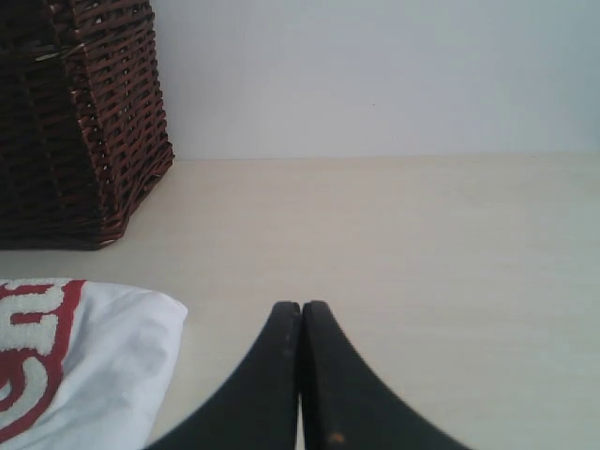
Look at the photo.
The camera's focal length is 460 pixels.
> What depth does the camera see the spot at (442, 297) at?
41.0 cm
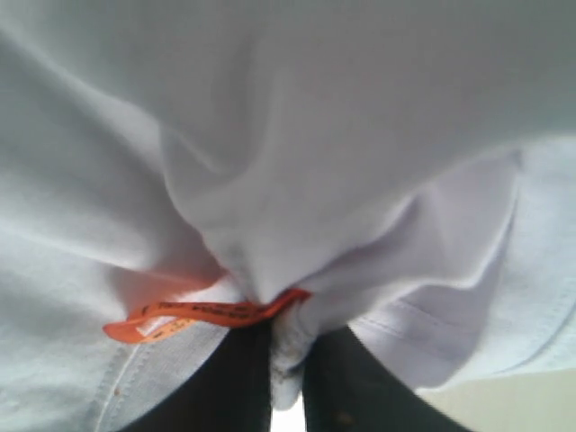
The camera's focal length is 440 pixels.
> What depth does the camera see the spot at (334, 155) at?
9.7 cm
